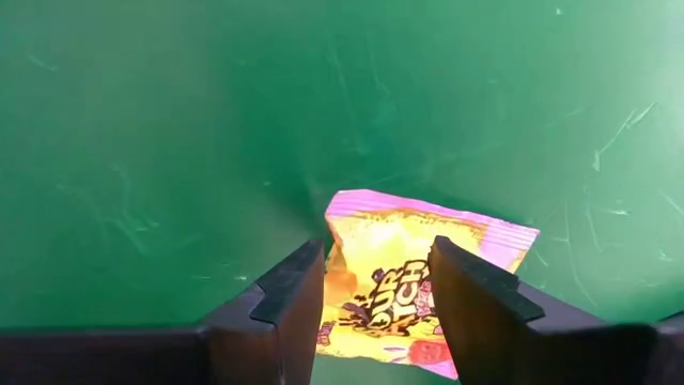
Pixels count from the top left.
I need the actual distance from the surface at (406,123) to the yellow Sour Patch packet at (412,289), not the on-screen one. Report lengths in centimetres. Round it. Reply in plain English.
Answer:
The distance separating the surface at (406,123) and the yellow Sour Patch packet at (412,289) is roughly 6 centimetres.
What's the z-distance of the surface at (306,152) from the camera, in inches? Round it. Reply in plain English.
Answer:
From where the picture was taken, the surface at (306,152) is about 4 inches away.
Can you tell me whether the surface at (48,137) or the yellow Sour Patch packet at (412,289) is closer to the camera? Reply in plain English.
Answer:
Of the surface at (48,137) and the yellow Sour Patch packet at (412,289), the shallower in depth is the surface at (48,137).
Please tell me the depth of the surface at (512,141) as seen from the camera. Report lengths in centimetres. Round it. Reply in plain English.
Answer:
Measured from the camera, the surface at (512,141) is 12 centimetres away.
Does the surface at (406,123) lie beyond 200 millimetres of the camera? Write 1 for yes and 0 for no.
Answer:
0
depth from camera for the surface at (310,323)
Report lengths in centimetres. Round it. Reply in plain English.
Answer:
The distance from the camera to the surface at (310,323) is 8 centimetres.
